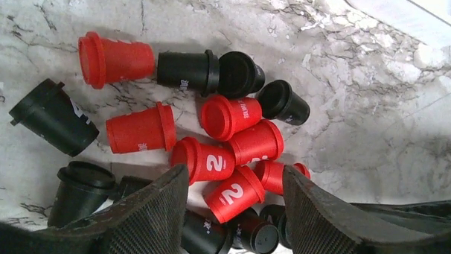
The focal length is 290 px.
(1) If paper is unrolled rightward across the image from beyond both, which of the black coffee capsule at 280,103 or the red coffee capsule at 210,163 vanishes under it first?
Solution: The red coffee capsule
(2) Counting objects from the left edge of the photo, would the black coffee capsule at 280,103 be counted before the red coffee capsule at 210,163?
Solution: No
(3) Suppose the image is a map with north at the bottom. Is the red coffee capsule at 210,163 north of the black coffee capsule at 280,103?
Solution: Yes
